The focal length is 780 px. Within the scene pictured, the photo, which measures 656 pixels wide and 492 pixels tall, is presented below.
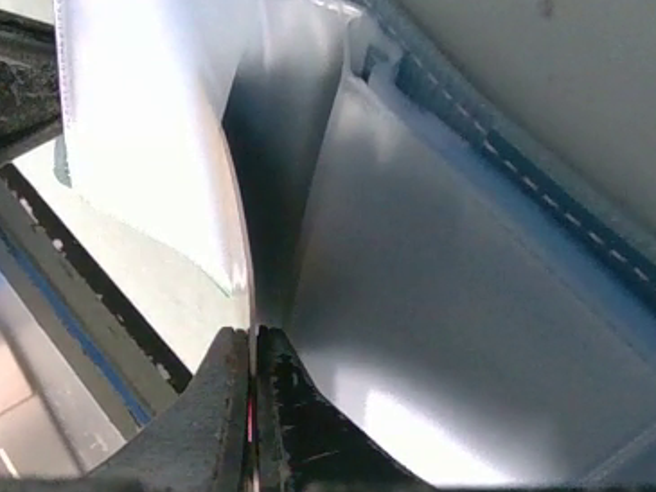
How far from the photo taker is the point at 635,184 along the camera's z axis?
0.087m

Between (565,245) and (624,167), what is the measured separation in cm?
1.4

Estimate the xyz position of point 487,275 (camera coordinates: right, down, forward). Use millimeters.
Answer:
(21, 4, 108)

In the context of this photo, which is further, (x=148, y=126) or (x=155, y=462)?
(x=148, y=126)

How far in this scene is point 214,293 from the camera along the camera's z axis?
0.202m

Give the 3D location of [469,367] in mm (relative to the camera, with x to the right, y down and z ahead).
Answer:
(21, 19, 121)

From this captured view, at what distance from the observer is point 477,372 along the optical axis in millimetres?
120

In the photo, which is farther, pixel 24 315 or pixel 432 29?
pixel 24 315

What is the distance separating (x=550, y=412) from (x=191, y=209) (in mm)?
81

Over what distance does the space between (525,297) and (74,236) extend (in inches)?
8.84

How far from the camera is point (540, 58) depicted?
8.9 cm

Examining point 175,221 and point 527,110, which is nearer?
point 527,110

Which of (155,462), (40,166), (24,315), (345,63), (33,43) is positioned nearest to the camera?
(155,462)

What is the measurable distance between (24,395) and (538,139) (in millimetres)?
555

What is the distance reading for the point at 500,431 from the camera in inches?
4.84

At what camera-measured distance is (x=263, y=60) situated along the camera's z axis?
119mm

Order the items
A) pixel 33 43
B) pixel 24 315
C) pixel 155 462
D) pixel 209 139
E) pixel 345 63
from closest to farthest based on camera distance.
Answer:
pixel 155 462, pixel 345 63, pixel 209 139, pixel 33 43, pixel 24 315

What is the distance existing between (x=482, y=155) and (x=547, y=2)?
2.3 centimetres

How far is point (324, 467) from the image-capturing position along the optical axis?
0.080m

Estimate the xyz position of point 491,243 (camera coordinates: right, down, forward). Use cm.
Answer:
(2.1, 0.0, 10.4)

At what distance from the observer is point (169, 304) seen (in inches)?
9.33

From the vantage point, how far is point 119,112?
15.7 centimetres
